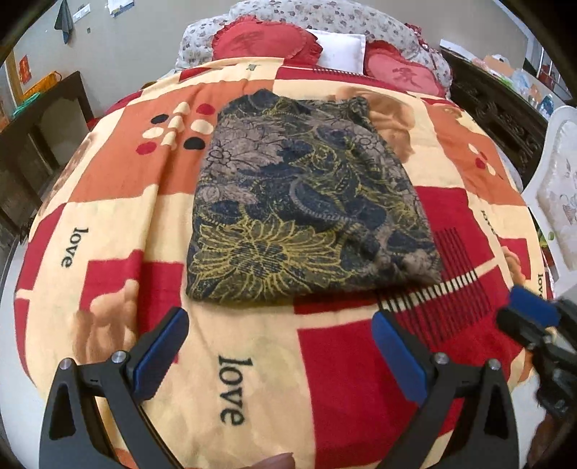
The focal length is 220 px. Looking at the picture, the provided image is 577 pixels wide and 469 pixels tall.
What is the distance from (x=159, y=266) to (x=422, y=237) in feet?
0.763

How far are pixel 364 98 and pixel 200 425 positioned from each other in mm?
441

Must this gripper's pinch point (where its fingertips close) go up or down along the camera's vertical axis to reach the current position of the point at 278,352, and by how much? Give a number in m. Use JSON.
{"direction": "down", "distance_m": 0.043}

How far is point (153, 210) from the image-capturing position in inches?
8.25

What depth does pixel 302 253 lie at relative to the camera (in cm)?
16.0

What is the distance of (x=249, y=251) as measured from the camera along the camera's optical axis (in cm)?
16.3

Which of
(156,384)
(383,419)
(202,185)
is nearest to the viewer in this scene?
(156,384)

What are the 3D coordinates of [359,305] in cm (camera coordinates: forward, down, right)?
(16.6, 4.8, 6.6)

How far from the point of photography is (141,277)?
170 mm

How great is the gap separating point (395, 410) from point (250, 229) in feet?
0.615

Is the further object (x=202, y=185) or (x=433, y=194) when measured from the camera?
(x=433, y=194)

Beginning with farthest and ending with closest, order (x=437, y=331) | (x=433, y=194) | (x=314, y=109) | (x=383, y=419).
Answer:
(x=314, y=109) > (x=433, y=194) > (x=437, y=331) > (x=383, y=419)

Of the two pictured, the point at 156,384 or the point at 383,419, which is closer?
the point at 156,384

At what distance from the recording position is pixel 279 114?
0.863 ft

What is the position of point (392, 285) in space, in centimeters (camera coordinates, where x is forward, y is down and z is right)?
(17.4, 3.4, 10.0)

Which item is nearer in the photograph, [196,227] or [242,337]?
[242,337]

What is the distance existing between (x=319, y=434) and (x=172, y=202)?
25.2cm

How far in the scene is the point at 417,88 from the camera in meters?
0.584

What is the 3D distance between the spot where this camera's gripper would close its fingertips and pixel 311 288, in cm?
3.1

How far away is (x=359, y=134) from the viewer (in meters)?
0.236

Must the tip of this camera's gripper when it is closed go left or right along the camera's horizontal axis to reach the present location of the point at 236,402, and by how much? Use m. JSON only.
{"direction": "left", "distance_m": 0.030}

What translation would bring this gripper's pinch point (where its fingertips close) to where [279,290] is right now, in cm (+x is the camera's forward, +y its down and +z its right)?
(2.3, -0.3, 0.1)

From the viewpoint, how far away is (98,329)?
0.137m

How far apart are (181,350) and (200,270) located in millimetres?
66

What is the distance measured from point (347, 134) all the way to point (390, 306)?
7.90 inches

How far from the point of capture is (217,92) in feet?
0.987

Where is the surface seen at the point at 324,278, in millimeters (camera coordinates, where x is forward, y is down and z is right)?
(150, 23, 32)
